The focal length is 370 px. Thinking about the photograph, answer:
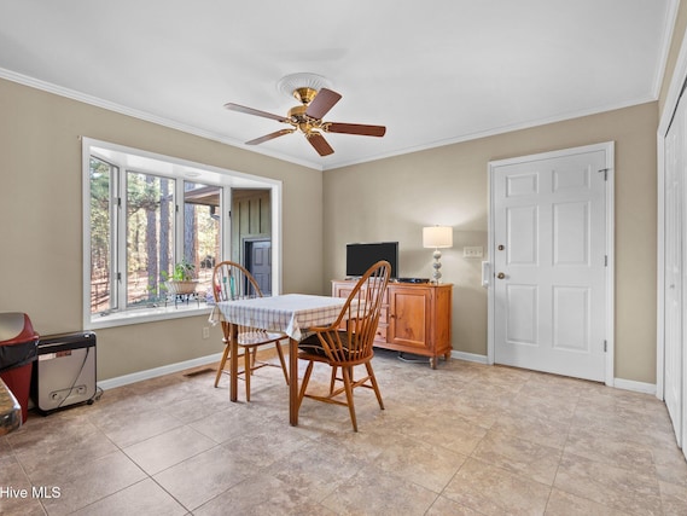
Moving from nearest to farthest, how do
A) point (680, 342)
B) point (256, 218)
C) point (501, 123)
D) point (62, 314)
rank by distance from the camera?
point (680, 342) < point (62, 314) < point (501, 123) < point (256, 218)

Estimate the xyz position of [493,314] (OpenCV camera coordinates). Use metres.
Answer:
(1.53, 0.58, 3.85)

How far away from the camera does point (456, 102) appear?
3.21 m

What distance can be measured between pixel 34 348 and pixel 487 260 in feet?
12.6

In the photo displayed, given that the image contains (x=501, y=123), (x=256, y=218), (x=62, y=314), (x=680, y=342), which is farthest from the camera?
(x=256, y=218)

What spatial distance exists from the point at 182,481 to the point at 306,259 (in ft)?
11.1

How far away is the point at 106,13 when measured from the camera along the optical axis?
2035 mm

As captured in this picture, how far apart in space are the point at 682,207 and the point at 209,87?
10.6ft

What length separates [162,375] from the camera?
11.4ft

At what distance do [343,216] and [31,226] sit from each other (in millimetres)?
3300

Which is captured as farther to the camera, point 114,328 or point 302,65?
point 114,328

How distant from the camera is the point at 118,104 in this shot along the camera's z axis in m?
3.18

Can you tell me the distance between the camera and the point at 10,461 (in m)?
1.99

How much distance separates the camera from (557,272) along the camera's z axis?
11.5ft

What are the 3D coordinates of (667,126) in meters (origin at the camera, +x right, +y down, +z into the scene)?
(2.22, -0.90, 2.61)

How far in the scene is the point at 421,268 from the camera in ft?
14.3

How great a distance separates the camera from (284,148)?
4.43 m

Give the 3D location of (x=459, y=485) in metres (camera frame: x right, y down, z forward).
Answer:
(0.56, 1.11, 1.84)

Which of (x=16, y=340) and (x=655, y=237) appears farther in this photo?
(x=655, y=237)

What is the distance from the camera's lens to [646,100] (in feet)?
10.2

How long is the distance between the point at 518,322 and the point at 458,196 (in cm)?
144

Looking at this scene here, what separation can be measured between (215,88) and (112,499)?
2719 mm
